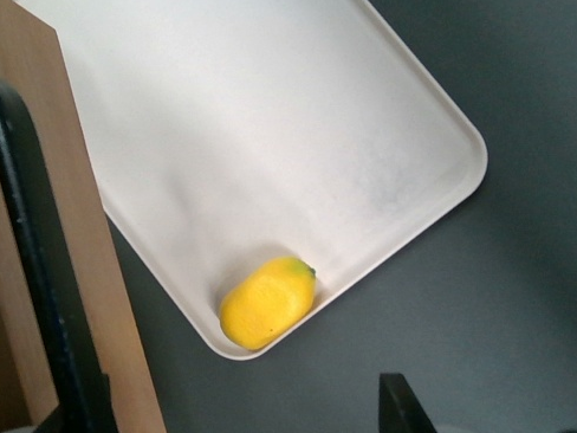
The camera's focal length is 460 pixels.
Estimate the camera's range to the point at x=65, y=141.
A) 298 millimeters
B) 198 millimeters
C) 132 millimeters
B) 198 millimeters
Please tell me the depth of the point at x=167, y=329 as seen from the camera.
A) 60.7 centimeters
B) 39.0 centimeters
B) 39.0 centimeters
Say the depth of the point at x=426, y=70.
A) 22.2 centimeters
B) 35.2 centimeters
B) 35.2 centimeters
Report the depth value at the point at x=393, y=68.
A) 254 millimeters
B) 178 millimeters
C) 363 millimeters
C) 363 millimeters
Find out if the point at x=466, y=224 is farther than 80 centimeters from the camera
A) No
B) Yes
A) No
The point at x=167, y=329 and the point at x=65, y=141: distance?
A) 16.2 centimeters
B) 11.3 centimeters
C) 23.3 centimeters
C) 23.3 centimeters
